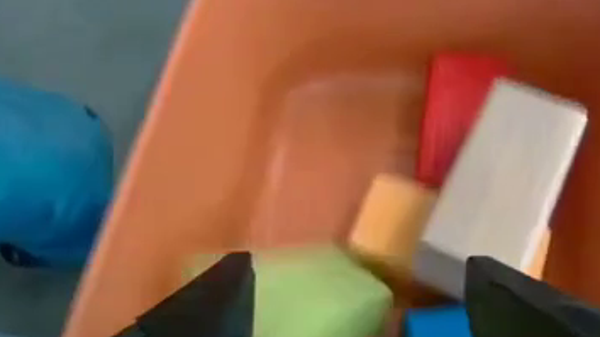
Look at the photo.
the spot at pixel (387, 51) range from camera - 22.8 centimetres
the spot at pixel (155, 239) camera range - 15.9 centimetres
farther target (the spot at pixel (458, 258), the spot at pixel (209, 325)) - The spot at pixel (458, 258)
